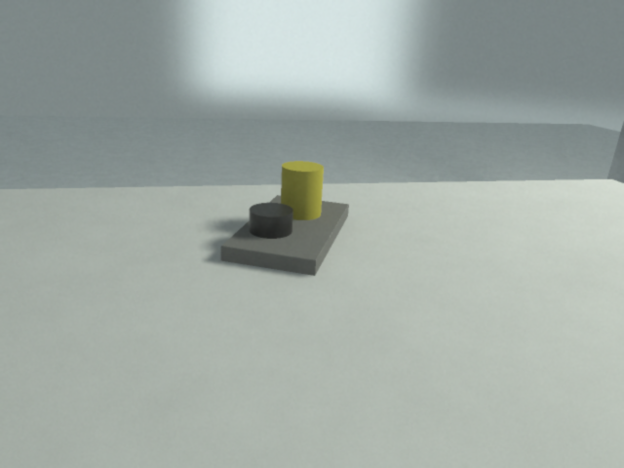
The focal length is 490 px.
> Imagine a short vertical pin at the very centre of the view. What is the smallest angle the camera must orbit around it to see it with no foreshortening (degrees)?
22°
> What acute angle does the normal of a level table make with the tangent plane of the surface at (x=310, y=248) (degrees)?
90°
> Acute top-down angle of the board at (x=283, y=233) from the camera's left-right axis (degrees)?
76°
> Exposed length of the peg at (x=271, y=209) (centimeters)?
2.1 cm
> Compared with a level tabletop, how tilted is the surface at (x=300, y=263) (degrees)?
89°
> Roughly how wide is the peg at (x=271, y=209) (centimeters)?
4.1 cm
